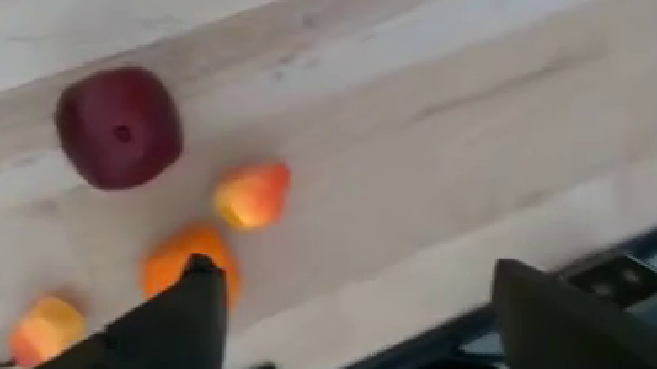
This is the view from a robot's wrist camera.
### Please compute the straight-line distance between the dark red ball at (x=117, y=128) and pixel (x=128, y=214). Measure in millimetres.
70 millimetres

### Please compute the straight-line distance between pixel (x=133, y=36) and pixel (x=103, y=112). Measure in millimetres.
56 millimetres

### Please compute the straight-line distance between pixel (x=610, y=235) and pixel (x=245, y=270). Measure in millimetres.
215 millimetres

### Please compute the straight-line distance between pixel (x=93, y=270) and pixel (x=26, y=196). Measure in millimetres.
44 millimetres

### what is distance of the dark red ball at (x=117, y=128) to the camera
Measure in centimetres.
It's 18.5 centimetres away.

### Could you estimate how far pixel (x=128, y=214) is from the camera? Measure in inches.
Somewhere near 9.6 inches.

